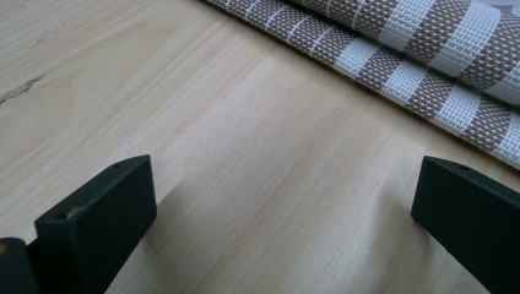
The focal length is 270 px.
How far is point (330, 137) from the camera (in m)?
0.11
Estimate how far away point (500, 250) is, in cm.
6.0
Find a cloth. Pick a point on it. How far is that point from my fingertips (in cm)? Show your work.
Where the fingertips would meet: pixel (282, 164), depth ≈ 11.4 cm
Cloth: pixel (475, 116), depth ≈ 10.3 cm
Forward = object depth − fingertip depth = 10.3 − 11.4 = -1.1 cm
Right of the fingertips ≈ 7.4 cm
Down from the fingertips ≈ -1.9 cm
Distance = √(forward² + right² + down²) = √((-1.1)² + 7.4² + (-1.9)²) = 7.7 cm
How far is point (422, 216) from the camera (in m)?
0.09
